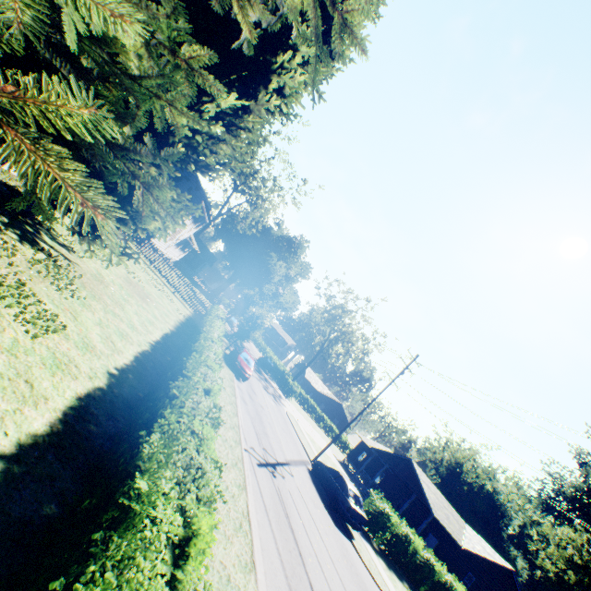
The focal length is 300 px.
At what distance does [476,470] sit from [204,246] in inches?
2637

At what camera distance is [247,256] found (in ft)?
213

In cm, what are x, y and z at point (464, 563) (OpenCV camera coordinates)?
(1529, 2420, 2666)

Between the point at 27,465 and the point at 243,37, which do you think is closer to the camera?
the point at 27,465

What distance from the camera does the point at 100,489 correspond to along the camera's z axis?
3.46 metres

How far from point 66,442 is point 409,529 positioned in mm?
23749

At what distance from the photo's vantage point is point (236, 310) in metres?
43.8

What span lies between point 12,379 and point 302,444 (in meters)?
23.4

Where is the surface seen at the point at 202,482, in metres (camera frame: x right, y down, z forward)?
(-1.17, 2.35, 3.72)

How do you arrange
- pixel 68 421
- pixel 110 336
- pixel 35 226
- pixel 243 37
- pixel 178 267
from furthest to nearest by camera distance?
1. pixel 178 267
2. pixel 35 226
3. pixel 110 336
4. pixel 243 37
5. pixel 68 421

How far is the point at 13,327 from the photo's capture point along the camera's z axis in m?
5.84

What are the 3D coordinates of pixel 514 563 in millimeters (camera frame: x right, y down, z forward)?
(34836, 42610, 46938)

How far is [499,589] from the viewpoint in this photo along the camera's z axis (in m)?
27.6

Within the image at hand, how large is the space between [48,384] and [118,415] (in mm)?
1642

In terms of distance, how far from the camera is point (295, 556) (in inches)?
348

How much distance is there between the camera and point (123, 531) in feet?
8.44

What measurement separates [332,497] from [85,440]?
16097mm

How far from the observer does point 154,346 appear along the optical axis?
469 inches

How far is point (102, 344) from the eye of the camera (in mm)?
8352

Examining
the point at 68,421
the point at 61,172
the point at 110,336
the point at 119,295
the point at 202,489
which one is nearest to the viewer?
the point at 61,172

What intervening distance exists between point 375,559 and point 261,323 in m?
17.4

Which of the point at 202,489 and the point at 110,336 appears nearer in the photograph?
the point at 202,489
